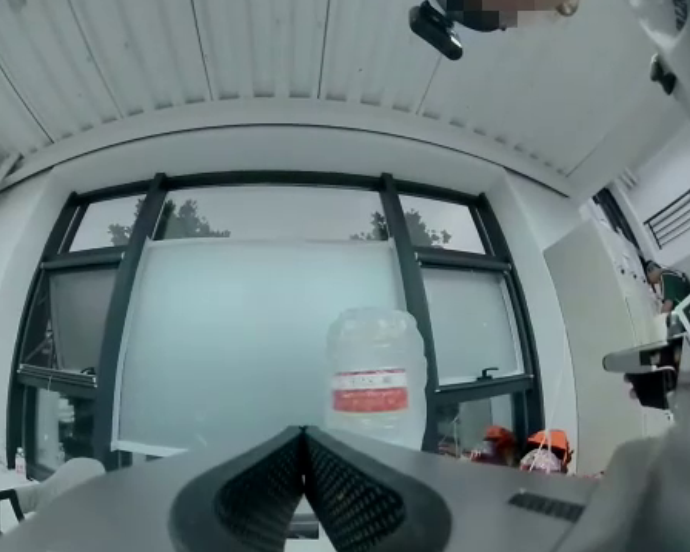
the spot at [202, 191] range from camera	1.47 m
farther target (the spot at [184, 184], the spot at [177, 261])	the spot at [184, 184]
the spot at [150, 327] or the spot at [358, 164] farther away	the spot at [358, 164]
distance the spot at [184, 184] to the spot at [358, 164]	1.27 m
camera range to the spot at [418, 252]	1.45 m
